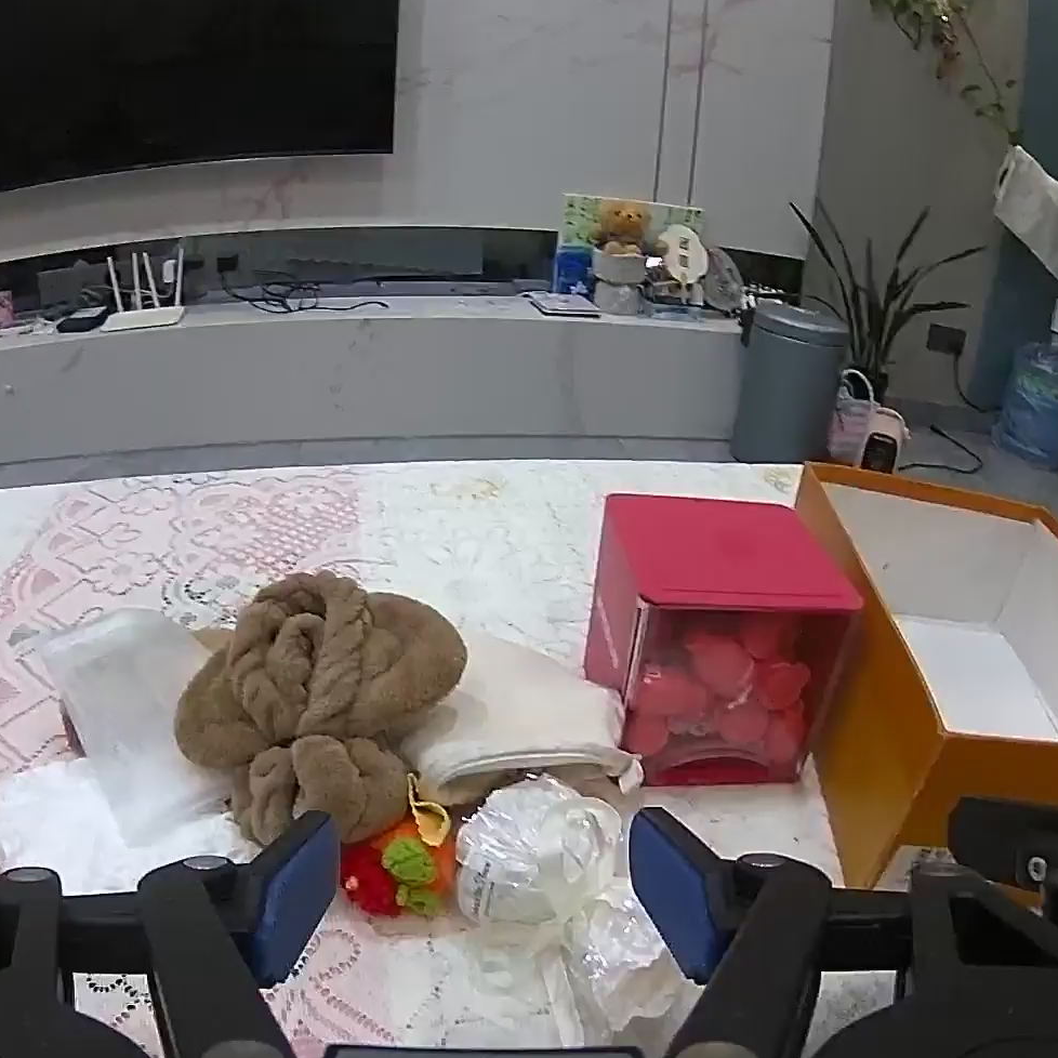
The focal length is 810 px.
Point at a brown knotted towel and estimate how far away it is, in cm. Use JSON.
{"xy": [327, 670], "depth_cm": 34.8}
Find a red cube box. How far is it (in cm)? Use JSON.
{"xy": [724, 611], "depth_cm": 37.5}
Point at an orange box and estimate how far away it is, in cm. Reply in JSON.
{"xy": [1000, 665], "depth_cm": 51.9}
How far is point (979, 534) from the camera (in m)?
0.52
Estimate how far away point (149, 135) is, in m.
1.50
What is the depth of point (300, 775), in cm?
32.2
